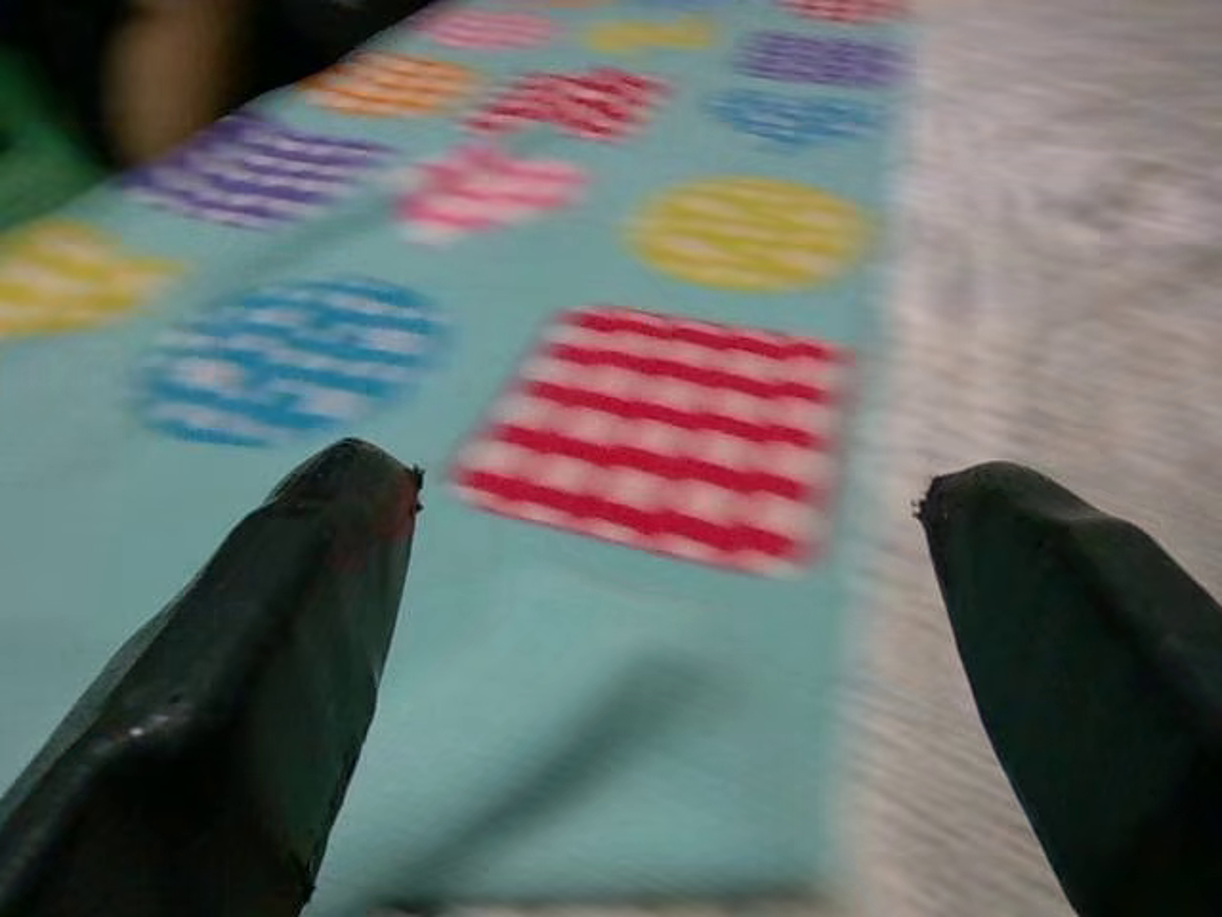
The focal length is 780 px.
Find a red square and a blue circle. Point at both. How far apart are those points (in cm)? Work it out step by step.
Red square: pixel (663, 434), depth: about 29.5 cm
Blue circle: pixel (294, 358), depth: about 33.5 cm
Difference in the image plane: about 16.0 cm
Depth difference = 33.5 - 29.5 = 4.0 cm
Distance = sqrt(difference in the image plane^2 + depth difference^2) = sqrt(16.0^2 + 4.0^2) = 16.5 cm
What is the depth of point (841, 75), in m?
0.651
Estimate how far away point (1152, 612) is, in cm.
6.4
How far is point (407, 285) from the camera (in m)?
0.382
